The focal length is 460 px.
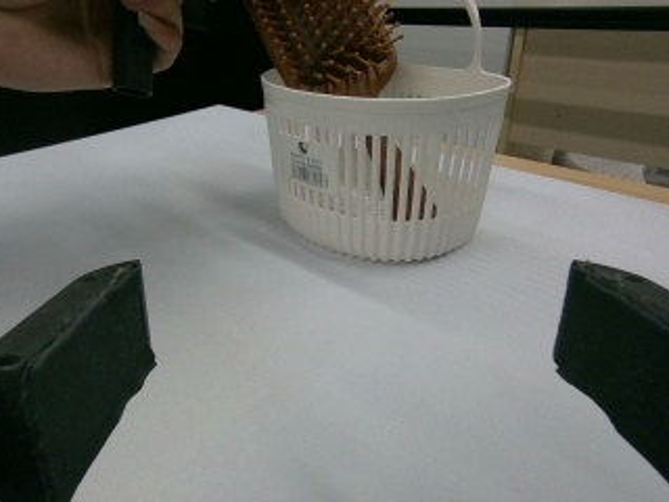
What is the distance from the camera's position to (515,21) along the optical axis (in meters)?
1.047

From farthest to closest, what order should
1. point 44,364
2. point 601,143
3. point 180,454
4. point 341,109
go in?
point 601,143 → point 341,109 → point 180,454 → point 44,364

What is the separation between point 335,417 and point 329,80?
0.676 ft

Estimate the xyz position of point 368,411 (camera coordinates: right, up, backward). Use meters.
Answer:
(0.014, -0.066, -0.188)

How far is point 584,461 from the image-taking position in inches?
6.67

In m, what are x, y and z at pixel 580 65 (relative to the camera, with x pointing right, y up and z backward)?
(0.665, 0.503, -1.263)

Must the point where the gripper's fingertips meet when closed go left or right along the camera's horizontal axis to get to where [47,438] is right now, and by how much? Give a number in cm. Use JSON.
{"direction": "left", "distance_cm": 4.1}

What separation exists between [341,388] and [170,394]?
0.075m

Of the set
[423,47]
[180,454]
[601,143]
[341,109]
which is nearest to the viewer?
[180,454]

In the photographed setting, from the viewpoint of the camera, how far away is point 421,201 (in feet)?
0.879

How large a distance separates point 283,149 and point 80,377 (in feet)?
0.775

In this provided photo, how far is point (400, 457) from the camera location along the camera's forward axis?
0.170 m

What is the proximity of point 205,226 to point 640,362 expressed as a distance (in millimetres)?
299

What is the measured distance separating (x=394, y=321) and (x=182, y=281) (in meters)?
0.129

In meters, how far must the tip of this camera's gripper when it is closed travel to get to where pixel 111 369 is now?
0.057

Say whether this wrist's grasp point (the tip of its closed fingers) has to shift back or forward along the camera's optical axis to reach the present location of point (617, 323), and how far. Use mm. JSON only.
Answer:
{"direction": "back", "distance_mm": 34}

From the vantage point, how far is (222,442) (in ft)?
0.573

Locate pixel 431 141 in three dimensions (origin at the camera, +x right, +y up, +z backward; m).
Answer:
(0.051, 0.058, -0.245)

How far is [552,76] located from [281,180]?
4.212 feet

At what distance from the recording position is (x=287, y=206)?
1.021ft

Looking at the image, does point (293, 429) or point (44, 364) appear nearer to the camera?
point (44, 364)

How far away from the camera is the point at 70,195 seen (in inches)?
15.31

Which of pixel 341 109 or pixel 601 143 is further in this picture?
pixel 601 143

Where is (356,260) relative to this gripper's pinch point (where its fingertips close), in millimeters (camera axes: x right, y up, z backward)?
(11, 0, -179)

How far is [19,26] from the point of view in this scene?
0.242m

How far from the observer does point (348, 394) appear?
0.645 feet

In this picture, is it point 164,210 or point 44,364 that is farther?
point 164,210
